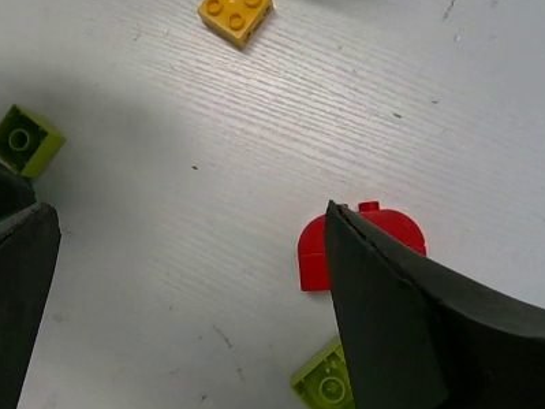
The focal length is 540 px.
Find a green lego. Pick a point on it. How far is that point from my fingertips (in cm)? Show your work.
Where the fingertips would meet: pixel (190, 215), depth ≈ 14.9 cm
Green lego: pixel (23, 141), depth ≈ 33.2 cm
Forward = object depth - fingertip depth = 33.2 - 14.9 = 18.3 cm
Right of the fingertips ≈ -11.2 cm
Down from the fingertips ≈ -2.5 cm
Distance = √(forward² + right² + down²) = √(18.3² + (-11.2)² + (-2.5)²) = 21.6 cm
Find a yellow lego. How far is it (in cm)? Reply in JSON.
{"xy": [235, 7], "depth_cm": 30.8}
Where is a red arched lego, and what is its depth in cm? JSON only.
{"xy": [312, 237], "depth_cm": 27.7}
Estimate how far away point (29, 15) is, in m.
0.352
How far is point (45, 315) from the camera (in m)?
0.330
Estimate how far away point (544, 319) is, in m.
0.074
